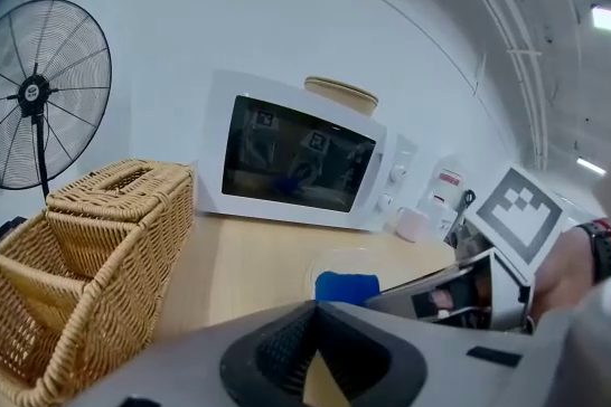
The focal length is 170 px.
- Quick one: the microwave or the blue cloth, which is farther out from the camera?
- the microwave
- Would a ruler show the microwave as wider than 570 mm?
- no
